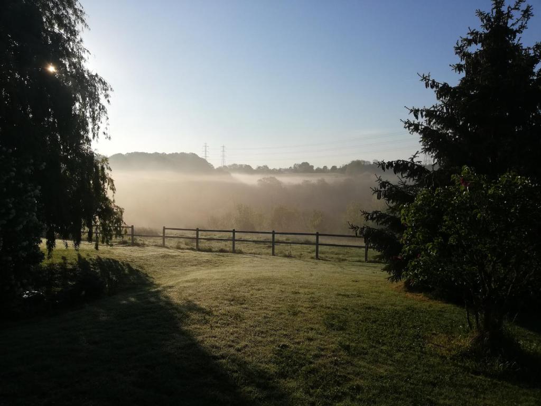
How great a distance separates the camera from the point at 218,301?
8688 mm

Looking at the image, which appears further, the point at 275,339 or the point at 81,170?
the point at 81,170

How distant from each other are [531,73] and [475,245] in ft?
19.3

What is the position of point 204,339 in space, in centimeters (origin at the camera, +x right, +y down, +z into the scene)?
(-108, 222, 616)

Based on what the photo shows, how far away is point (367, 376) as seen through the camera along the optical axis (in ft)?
17.3

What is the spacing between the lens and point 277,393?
462 centimetres

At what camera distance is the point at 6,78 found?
9.51 metres

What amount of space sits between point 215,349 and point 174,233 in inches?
1784

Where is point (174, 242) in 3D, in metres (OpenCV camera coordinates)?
(-6.62, 2.70, 25.94)

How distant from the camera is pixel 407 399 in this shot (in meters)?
4.71

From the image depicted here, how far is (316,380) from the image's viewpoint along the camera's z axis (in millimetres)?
5035

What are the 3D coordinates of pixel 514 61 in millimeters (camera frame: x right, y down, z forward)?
(6113, -3535, 9453)

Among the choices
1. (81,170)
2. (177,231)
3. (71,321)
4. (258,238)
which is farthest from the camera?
(177,231)

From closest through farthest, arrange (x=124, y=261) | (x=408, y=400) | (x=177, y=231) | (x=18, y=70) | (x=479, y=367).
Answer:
1. (x=408, y=400)
2. (x=479, y=367)
3. (x=18, y=70)
4. (x=124, y=261)
5. (x=177, y=231)

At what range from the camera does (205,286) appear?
33.6 ft

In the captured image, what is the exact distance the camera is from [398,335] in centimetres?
709

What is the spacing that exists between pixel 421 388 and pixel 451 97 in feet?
26.6

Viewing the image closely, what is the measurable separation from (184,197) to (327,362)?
75.6m

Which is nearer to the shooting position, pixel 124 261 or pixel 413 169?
pixel 413 169

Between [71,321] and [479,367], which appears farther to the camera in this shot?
[71,321]

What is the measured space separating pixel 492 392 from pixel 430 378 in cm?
77

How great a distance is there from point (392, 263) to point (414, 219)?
482cm

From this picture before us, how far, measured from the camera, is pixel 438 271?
20.7ft
